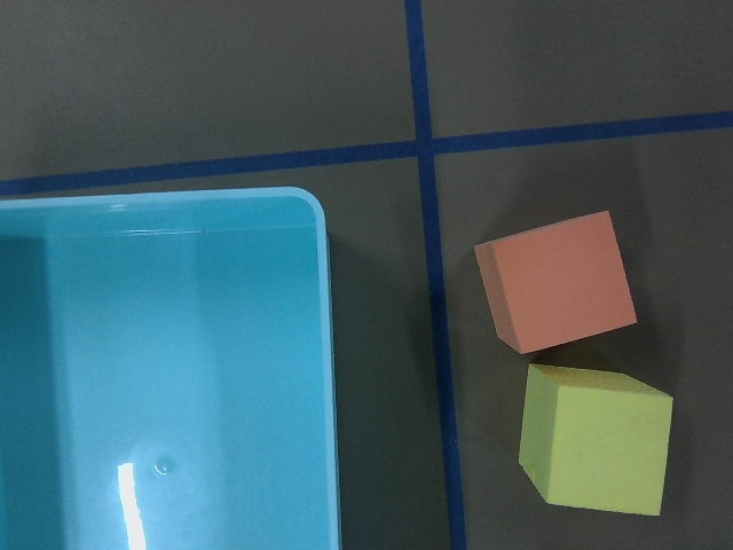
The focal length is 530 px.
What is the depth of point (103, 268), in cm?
34.1
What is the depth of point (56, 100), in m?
0.340
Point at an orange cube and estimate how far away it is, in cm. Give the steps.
Pixel: (556, 285)
Edge pixels: (489, 302), (622, 266)
Apparent span = √((622 - 489)² + (302 - 266)²) = 138 px
Physical span ≈ 7.4 cm
Depth = focal length · physical span / apparent span = 530 · 7.4 / 138 = 28.4 cm
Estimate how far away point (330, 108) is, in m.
0.333
